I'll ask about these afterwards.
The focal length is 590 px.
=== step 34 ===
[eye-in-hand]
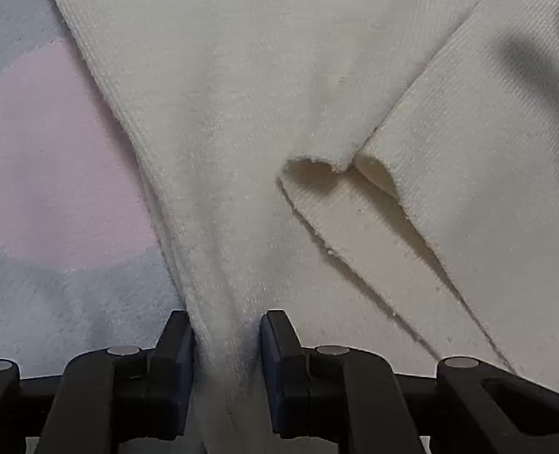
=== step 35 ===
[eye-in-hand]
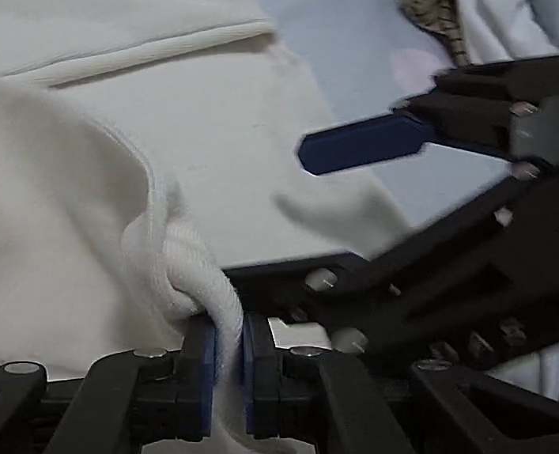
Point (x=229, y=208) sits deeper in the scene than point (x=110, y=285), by 8 centimetres.
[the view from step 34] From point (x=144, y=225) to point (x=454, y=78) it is 11 centimetres.
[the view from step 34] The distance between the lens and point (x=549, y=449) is 7 centimetres.
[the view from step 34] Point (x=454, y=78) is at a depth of 19 centimetres.
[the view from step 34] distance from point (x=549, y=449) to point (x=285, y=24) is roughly 15 centimetres
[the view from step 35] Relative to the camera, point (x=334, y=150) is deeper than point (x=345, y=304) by 9 centimetres.
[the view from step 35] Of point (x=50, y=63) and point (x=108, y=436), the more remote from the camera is point (x=50, y=63).
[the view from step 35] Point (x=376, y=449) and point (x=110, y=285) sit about 13 centimetres from each other.
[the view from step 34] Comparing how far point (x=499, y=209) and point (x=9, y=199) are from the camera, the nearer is point (x=9, y=199).
